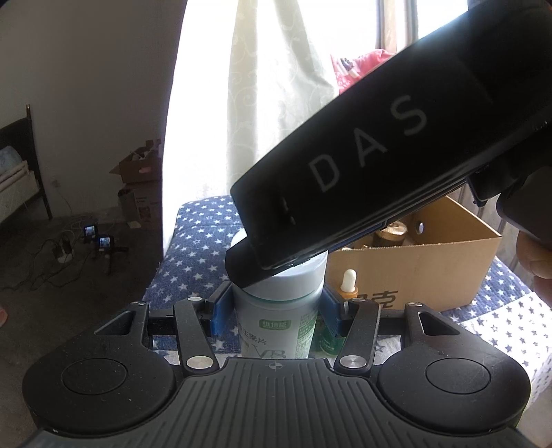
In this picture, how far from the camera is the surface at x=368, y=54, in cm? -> approx. 138.9 centimetres
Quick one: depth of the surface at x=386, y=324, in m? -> approx. 0.089 metres
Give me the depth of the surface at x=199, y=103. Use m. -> approx. 0.550 metres
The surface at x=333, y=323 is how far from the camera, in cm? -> approx. 10.7 centimetres
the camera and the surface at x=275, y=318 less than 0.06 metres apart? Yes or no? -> no
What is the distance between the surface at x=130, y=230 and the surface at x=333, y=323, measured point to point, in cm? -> approx. 161.0 centimetres
